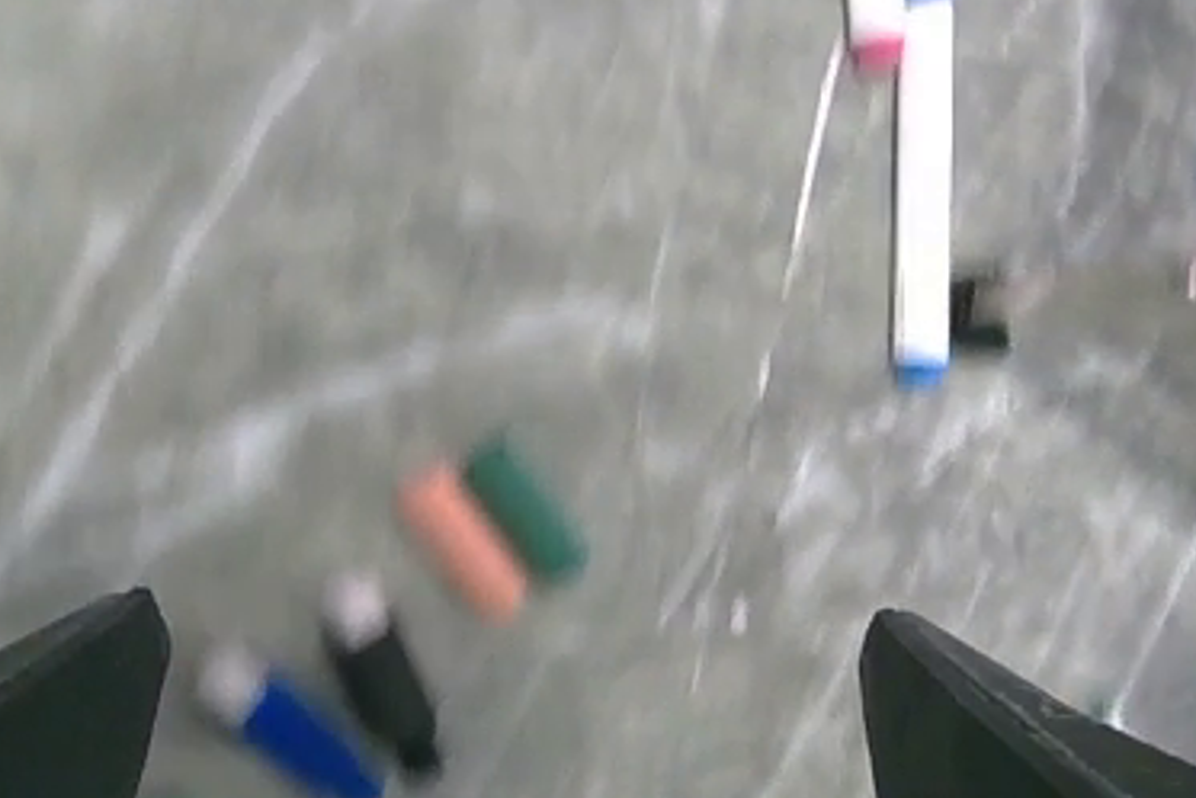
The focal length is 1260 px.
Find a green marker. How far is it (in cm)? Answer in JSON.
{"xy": [540, 530], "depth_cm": 24.7}
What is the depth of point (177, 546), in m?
0.220
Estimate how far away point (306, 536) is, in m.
0.232
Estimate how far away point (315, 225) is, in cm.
23.1
